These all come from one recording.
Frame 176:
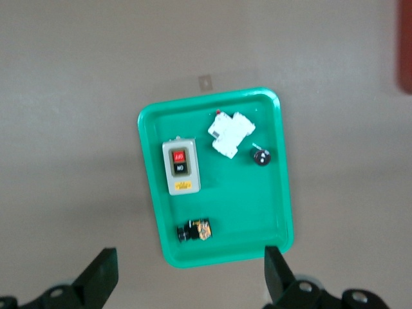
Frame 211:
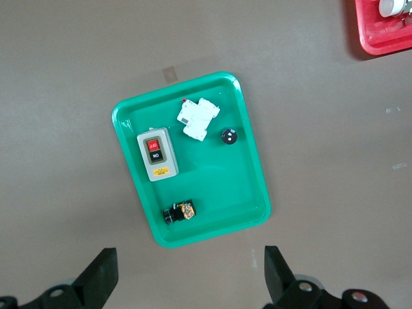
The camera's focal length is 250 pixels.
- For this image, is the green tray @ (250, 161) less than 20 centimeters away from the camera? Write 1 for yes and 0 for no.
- 0
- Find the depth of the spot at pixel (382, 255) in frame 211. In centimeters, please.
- 59.1 centimeters
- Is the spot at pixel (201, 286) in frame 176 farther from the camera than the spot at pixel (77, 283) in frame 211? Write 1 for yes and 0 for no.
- 1
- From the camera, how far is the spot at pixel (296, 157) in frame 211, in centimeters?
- 54.2 centimeters
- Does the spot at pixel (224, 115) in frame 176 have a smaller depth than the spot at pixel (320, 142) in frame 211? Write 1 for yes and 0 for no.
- 1
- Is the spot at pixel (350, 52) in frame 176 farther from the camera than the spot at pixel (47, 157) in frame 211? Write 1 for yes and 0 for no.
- 0
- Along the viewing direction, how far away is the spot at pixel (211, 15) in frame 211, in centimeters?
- 48.5 centimeters
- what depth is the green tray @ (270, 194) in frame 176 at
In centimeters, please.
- 50.5 centimeters
